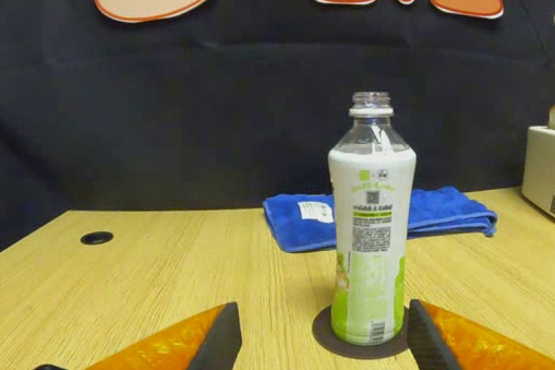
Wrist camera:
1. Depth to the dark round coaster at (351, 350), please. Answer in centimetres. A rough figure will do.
26 cm or so.
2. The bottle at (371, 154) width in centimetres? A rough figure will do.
5 cm wide.
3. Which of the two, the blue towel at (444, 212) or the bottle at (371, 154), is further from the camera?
The blue towel, by depth.
